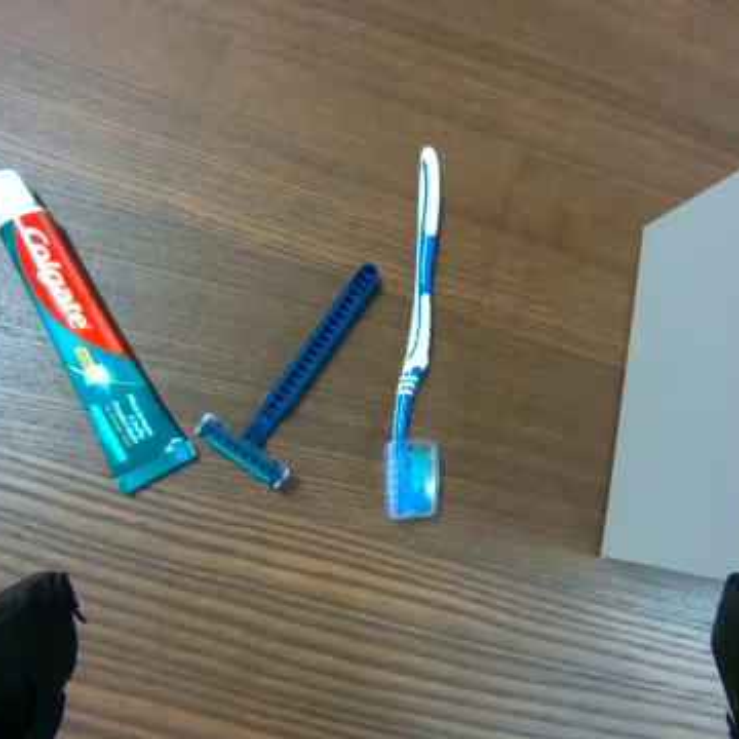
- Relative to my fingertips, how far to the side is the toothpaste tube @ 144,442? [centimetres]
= 10.8 to the left
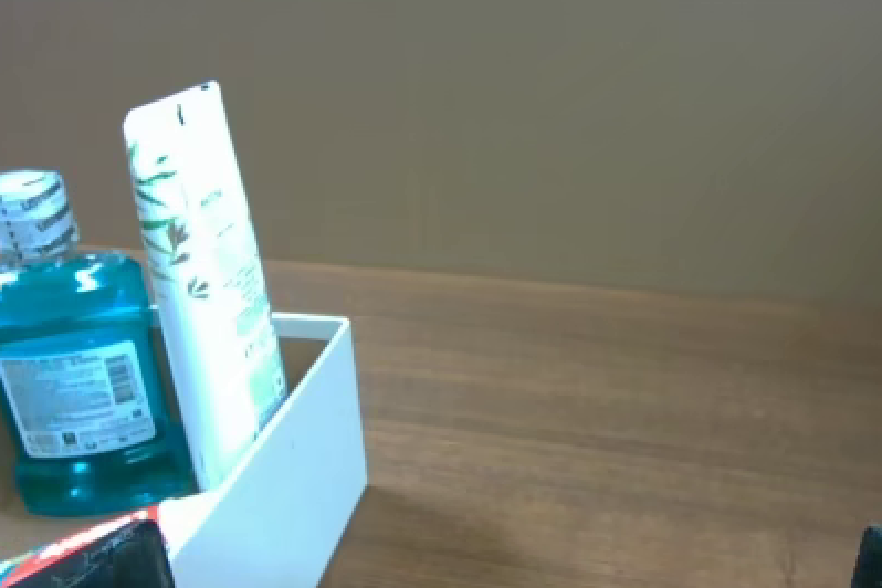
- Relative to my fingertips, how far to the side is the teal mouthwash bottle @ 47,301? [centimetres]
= 21.5 to the left
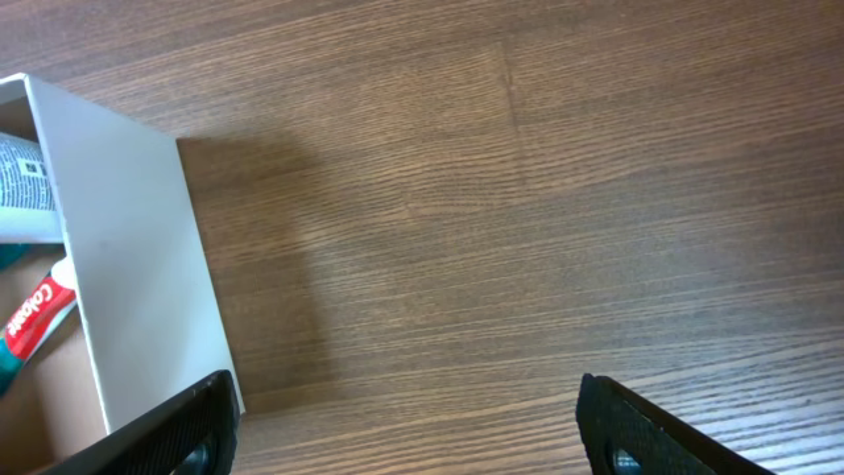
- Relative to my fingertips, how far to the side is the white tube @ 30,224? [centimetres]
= 18.3 to the left
